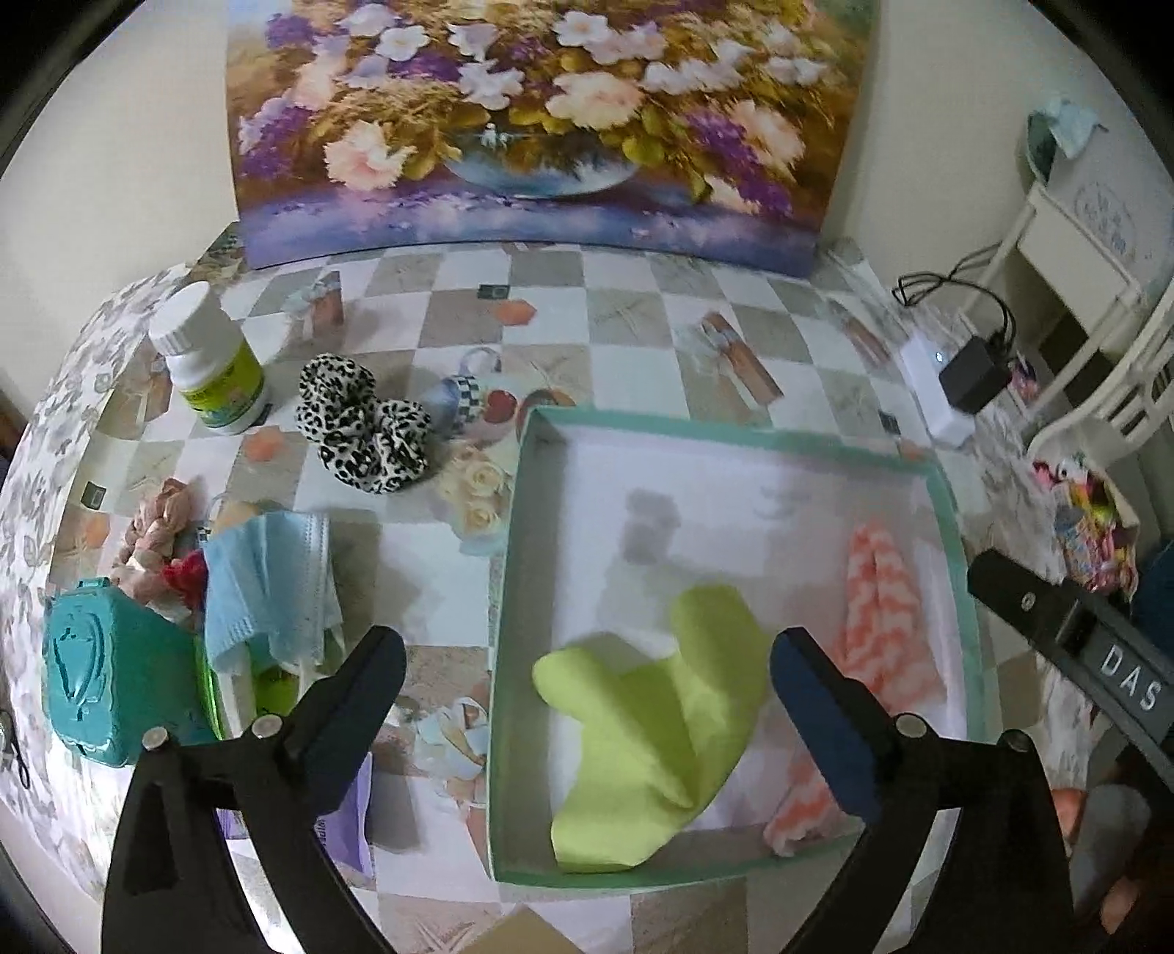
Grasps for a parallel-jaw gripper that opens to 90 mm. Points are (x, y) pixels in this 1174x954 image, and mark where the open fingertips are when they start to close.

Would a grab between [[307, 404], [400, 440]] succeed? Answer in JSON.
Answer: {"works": false, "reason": "slips"}

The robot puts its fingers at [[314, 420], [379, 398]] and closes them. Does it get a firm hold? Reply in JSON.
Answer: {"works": false, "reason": "too_narrow"}

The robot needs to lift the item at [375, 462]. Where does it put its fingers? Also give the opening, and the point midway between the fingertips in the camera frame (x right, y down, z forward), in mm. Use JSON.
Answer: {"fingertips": [[303, 465], [404, 383]], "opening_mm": 78, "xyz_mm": [-135, -48, 235]}

